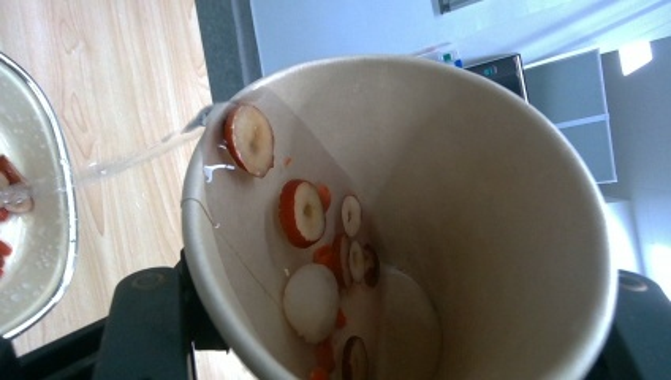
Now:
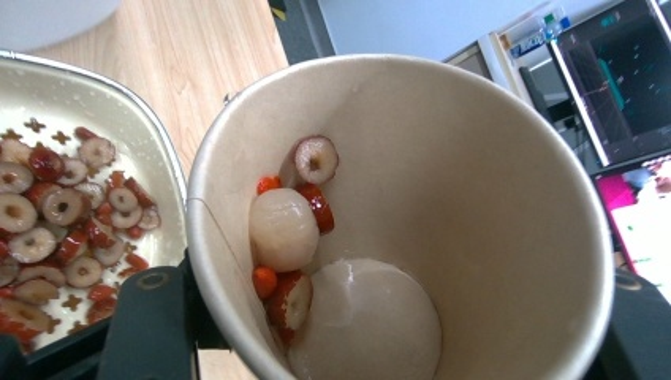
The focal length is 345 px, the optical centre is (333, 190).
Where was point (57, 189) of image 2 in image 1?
out of view
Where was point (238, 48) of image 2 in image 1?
[147, 16]
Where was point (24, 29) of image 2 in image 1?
out of view
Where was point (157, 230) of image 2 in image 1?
[28, 214]
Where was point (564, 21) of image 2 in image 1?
[457, 62]
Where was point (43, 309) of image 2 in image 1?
out of view
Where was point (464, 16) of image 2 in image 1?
[381, 34]
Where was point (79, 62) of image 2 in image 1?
out of view
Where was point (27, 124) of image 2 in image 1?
out of view
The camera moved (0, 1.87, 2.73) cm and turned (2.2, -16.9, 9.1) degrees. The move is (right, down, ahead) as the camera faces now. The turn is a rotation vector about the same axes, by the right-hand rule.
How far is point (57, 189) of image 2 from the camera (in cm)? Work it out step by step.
Match in image 1: out of view, so can't triangulate
Estimated depth ≈ 15.0 cm
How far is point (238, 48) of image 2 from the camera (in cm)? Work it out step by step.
Match in image 1: (147, 16)
Lens distortion: small
Corrected for the turn = (147, 16) rotated by (-2.2, 16.9, -9.1) degrees = (245, 70)
Disparity in y = 70 - 48 = 22 px
Pixels from centre = 70 - 190 = -120 px
Depth = (focal length · move down - pixels from centre · move ahead) / disparity = (345 · 1.87 - (-120) · 2.73) / 22 = (645.15 - (-327.6)) / 22 = 972.75 / 22 = 44.2 cm
